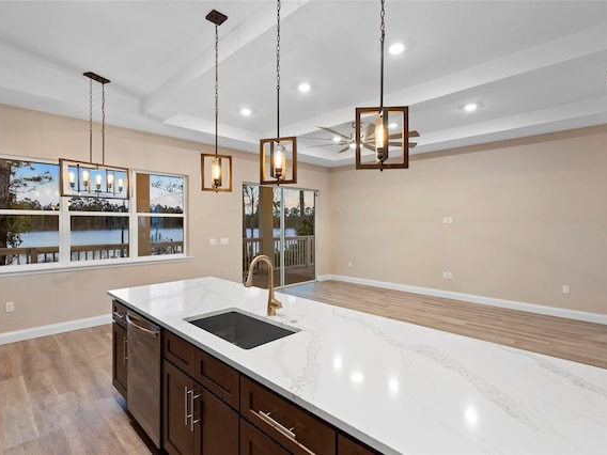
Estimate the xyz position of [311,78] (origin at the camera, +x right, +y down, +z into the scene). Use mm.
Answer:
(87, -1676, 3587)

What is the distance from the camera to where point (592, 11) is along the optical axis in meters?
2.49

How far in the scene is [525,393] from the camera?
3.49ft

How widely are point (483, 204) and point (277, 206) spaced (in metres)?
4.00

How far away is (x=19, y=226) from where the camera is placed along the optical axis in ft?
12.7

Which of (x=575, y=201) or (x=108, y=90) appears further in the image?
(x=575, y=201)

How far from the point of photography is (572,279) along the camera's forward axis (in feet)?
16.1

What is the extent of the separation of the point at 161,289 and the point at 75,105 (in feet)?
9.08

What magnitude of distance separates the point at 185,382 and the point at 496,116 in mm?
5414

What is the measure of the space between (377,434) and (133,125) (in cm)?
496

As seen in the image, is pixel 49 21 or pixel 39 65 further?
pixel 39 65

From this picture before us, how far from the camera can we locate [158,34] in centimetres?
288

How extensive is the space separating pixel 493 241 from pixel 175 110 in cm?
547

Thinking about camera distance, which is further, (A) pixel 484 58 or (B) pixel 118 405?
(A) pixel 484 58

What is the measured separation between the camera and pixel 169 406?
1.79 meters

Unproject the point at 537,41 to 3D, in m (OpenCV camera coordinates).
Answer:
(2.08, -1.66, 2.88)

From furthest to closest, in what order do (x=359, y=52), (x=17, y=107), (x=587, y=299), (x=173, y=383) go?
1. (x=587, y=299)
2. (x=17, y=107)
3. (x=359, y=52)
4. (x=173, y=383)

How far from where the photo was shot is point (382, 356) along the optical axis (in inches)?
52.9

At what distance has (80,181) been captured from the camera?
3016 mm

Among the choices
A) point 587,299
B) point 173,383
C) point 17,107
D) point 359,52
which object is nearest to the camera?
point 173,383

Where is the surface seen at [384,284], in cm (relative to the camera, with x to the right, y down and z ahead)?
(176, 125, 700)

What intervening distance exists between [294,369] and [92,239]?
14.4 ft

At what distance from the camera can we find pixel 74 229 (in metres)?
4.26
